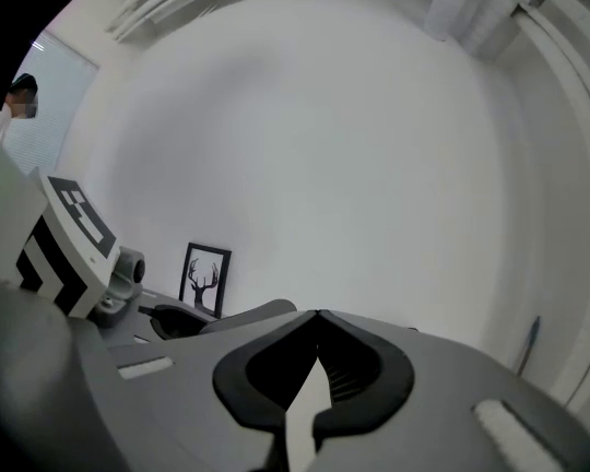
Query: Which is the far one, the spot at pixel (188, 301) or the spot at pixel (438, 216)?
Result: The spot at pixel (188, 301)
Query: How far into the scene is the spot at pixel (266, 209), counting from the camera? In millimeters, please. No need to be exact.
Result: 430 millimetres
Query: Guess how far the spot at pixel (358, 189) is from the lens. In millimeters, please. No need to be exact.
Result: 376 millimetres
